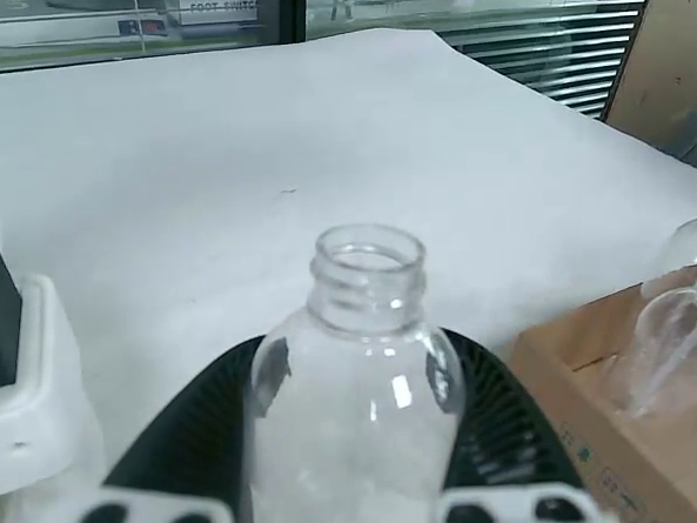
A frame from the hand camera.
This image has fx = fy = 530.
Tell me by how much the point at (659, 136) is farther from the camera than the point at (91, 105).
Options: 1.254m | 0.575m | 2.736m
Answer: 0.575m
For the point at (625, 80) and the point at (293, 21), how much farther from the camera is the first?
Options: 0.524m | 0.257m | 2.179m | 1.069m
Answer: 0.257m
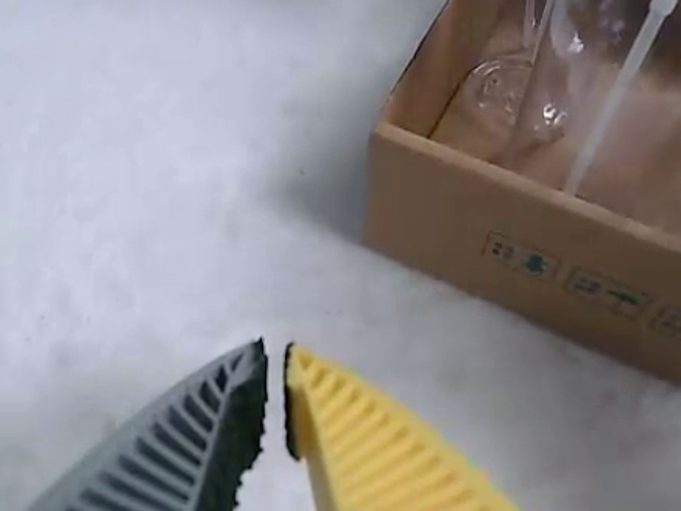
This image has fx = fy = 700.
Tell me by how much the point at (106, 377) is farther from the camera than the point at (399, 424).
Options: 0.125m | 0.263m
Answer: 0.125m
